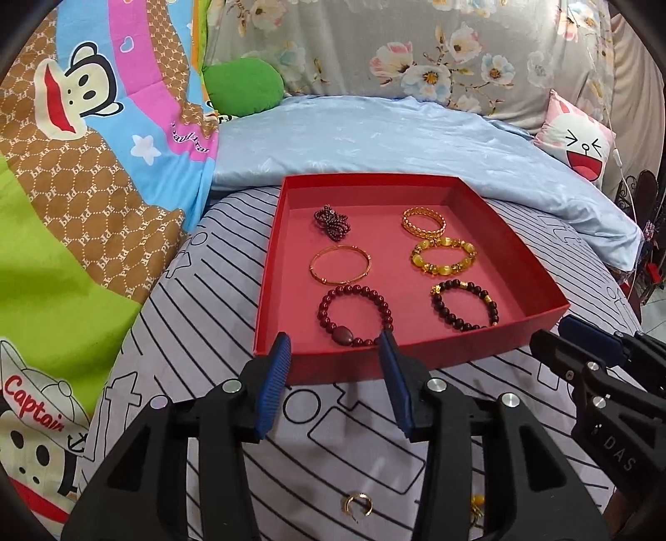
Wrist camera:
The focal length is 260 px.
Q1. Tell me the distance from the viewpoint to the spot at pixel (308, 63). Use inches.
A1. 30.8 inches

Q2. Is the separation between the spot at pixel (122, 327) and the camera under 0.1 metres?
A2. no

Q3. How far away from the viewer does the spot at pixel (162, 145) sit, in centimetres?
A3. 32.8 centimetres

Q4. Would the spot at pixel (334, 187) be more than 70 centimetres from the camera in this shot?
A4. no

